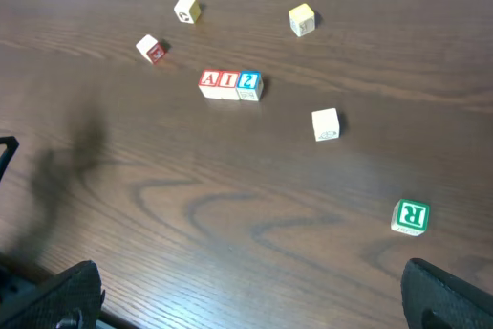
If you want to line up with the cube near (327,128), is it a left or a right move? right
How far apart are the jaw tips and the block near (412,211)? It measures 29.7 cm.
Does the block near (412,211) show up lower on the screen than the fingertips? No.
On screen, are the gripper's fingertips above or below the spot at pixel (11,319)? In the picture, the gripper's fingertips are above the spot at pixel (11,319).
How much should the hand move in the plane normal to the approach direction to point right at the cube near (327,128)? To center the cube near (327,128) on the tool axis, the gripper moves 10.0 cm right and 4.3 cm down.
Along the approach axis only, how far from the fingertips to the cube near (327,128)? Something like 30.7 cm.
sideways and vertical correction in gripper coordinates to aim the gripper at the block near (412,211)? It's 17.7 cm right and 10.7 cm down in the gripper's frame.
